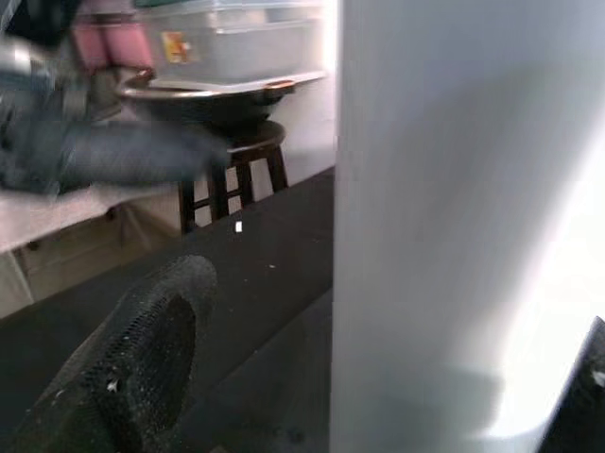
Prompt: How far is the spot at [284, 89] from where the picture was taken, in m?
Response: 0.708 meters

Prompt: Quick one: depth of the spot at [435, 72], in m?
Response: 0.046 meters

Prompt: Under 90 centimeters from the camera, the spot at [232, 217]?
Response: yep

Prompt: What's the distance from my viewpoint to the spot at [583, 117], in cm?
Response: 4.2 centimeters

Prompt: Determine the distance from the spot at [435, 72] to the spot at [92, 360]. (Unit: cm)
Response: 6.5 centimeters

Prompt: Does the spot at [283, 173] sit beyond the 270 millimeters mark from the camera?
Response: yep

